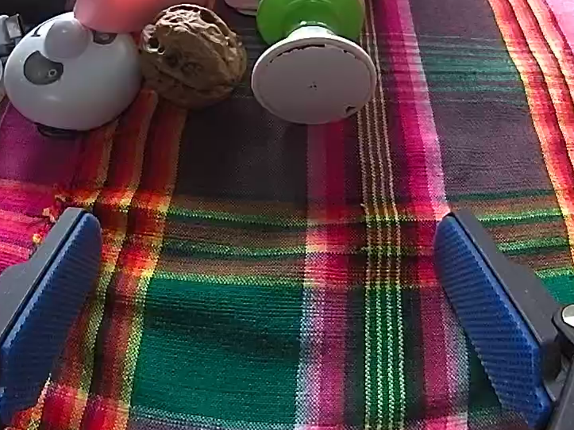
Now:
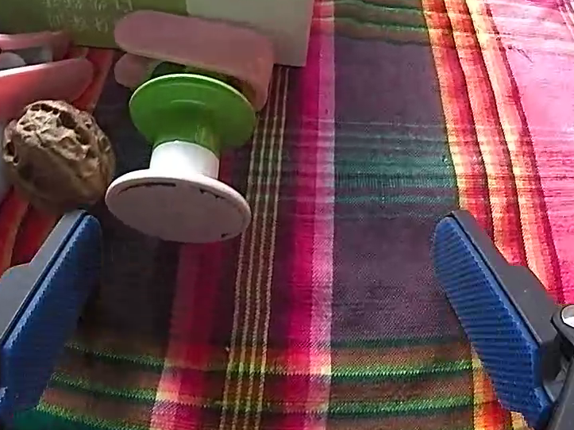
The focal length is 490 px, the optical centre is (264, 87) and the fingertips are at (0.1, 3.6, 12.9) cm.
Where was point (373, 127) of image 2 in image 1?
[447, 39]
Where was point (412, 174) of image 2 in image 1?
[485, 71]
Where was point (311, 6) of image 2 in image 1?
out of view
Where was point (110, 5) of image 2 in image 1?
out of view
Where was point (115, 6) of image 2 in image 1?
out of view
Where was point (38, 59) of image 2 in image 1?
out of view
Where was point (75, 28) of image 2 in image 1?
out of view
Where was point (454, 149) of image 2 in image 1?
[513, 55]
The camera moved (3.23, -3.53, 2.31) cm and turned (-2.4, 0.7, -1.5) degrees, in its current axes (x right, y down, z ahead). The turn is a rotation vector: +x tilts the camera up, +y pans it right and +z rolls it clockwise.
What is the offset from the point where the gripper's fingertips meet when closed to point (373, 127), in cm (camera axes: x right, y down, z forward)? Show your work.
Same point in image 1: (447, 39)
Lens distortion: small
Without the rotation = (447, 39) rotated by (2.4, -0.7, 1.5) degrees = (443, 23)
Shift in y = 23 - 127 = -104 px
Pixels from centre = 23 - 87 = -64 px
Depth = (focal length * move down - pixels from centre * move ahead) / shift = (490 * (-3.53) - (-64) * 2.31) / (-104) = (-1729.7 - (-147.84)) / (-104) = -1581.86 / (-104) = 15.2 cm
Right of the camera = (x - centre x) * depth / focal length = (373 - 264) * 15.2 / 490 = 3.4 cm
Down from the camera = (y - centre y) * depth / focal length = (127 - 87) * 15.2 / 490 = 1.2 cm
From the fingertips = (right, down, depth) - fingertips = (3.4, 1.2, 15.2) - (0.1, 3.6, 12.9) = (3.3, -2.4, 2.3) cm
Between the fingers? no
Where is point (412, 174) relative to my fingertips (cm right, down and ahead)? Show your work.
Same point in image 1: (485, 71)
Lens distortion: significant, but it mostly cancels in the depth
Without the rotation = (485, 71) rotated by (2.4, -0.7, 1.5) degrees = (479, 56)
Shift in y = 56 - 174 = -118 px
Pixels from centre = 56 - 87 = -31 px
Depth = (focal length * move down - pixels from centre * move ahead) / shift = (490 * (-3.53) - (-31) * 2.31) / (-118) = (-1729.7 - (-71.61)) / (-118) = -1658.09 / (-118) = 14.1 cm
Right of the camera: about 4.5 cm
Down from the camera: about 2.6 cm
From the fingertips = (right, down, depth) - fingertips = (4.5, 2.6, 14.1) - (0.1, 3.6, 12.9) = (4.4, -1.0, 1.2) cm
Between the fingers? maybe
